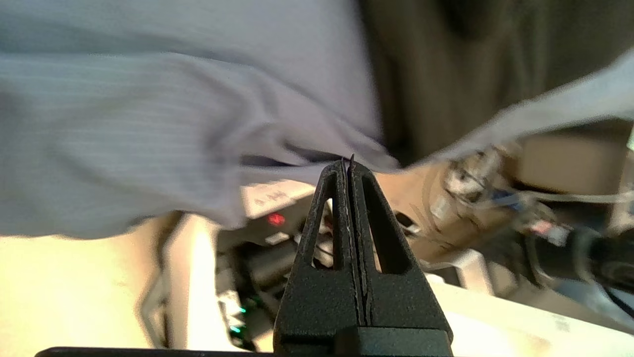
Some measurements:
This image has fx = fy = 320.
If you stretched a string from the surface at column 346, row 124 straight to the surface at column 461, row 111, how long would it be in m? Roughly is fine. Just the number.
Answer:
0.15
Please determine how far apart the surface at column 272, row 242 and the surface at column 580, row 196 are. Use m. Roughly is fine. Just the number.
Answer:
1.10
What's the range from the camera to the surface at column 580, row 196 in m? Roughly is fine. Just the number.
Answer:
1.11
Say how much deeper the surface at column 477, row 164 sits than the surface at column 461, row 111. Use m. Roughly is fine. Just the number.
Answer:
0.98
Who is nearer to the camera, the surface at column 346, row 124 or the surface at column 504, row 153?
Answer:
surface at column 346, row 124
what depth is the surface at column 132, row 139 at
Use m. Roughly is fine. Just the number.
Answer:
0.21
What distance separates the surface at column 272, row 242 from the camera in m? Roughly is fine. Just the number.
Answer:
0.70
